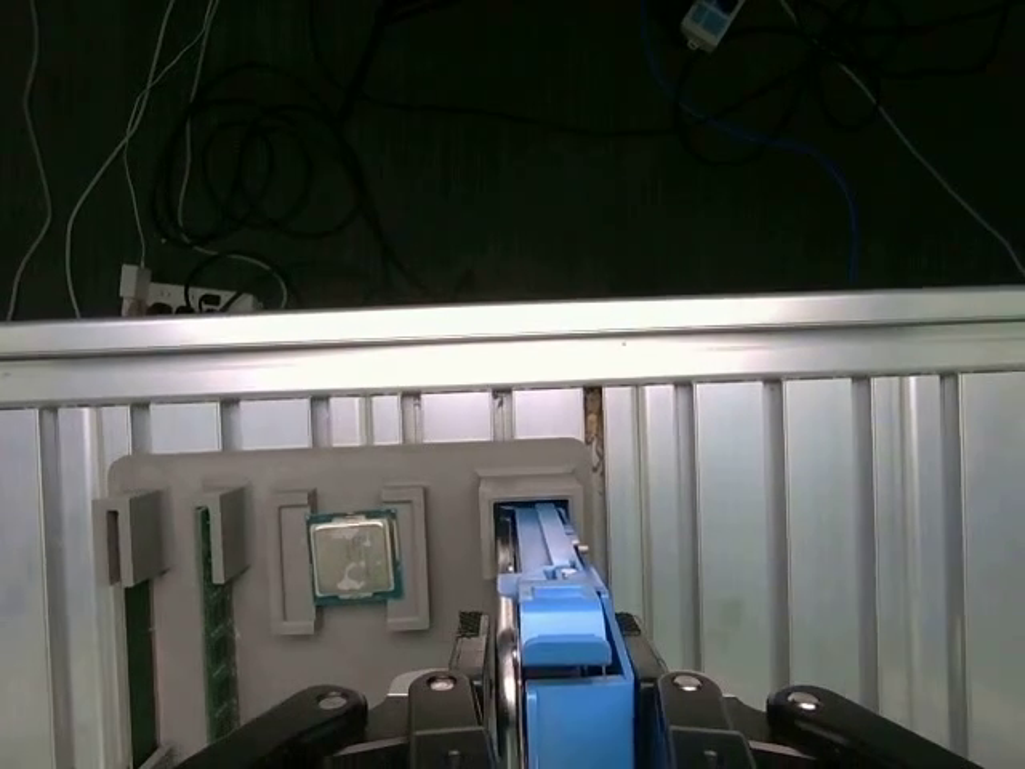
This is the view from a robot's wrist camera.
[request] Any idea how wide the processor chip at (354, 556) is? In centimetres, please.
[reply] about 3.6 centimetres
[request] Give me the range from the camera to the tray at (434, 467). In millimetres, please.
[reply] about 268 millimetres
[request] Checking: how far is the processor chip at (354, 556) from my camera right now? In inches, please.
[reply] about 10.1 inches
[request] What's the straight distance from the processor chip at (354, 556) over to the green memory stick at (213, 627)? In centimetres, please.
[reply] about 6.1 centimetres
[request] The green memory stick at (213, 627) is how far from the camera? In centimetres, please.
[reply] about 24.8 centimetres
